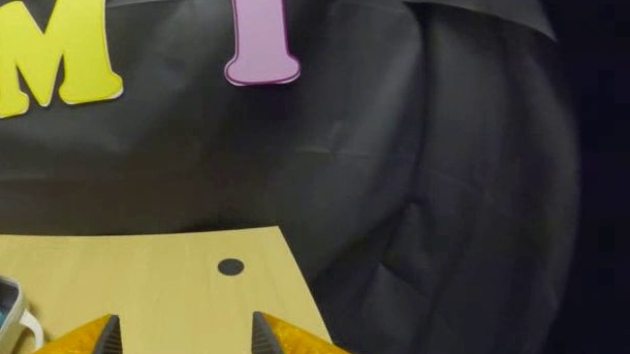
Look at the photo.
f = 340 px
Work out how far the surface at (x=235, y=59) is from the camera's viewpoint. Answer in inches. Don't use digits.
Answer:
Twenty-seven inches.
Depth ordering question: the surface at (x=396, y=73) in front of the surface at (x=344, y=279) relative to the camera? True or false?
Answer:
True.
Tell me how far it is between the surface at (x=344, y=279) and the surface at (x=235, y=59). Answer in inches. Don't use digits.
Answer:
Thirty inches.
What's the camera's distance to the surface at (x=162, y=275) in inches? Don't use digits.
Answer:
Twenty-five inches.
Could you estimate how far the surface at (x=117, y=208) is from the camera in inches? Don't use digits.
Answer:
Twenty-eight inches.
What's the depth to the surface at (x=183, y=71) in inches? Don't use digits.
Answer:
Twenty-six inches.
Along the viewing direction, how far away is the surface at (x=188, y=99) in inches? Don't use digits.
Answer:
Twenty-seven inches.
